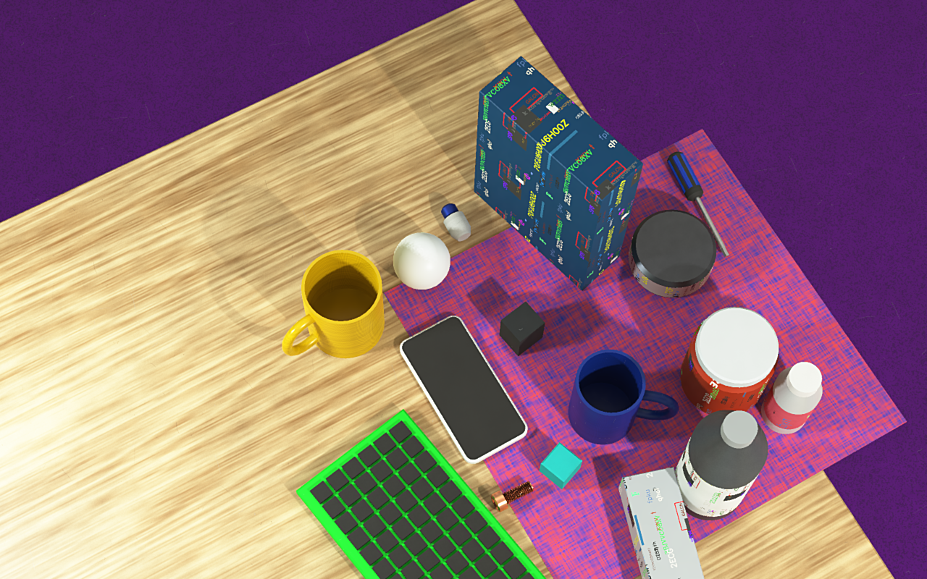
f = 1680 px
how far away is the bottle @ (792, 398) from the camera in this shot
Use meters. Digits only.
1.56
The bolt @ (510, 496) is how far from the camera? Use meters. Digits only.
1.59
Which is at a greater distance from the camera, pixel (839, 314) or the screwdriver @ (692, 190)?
pixel (839, 314)
